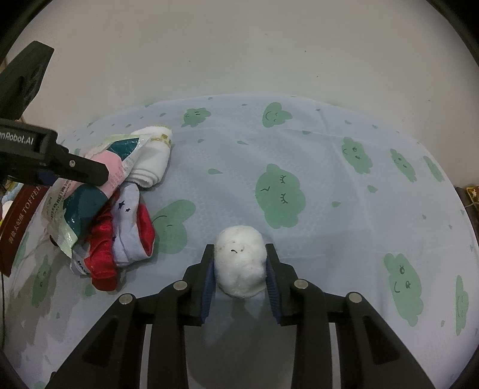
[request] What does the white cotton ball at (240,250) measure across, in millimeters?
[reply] 28 mm
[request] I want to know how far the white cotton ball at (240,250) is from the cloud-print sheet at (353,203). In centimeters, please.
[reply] 11.9 cm
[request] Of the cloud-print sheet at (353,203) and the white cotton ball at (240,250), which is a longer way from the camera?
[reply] the cloud-print sheet
